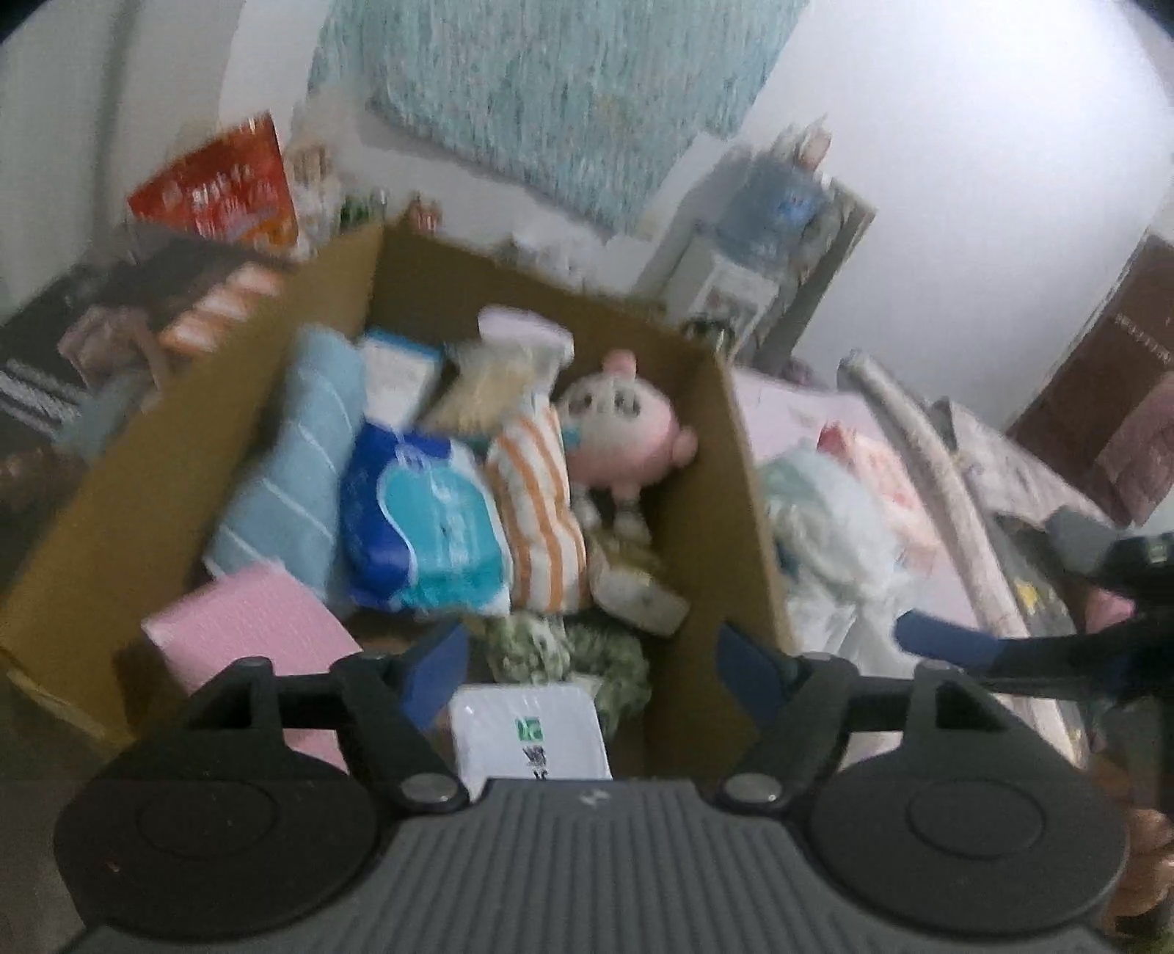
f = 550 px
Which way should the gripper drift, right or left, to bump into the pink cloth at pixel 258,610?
left
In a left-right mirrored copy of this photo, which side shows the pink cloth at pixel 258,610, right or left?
right
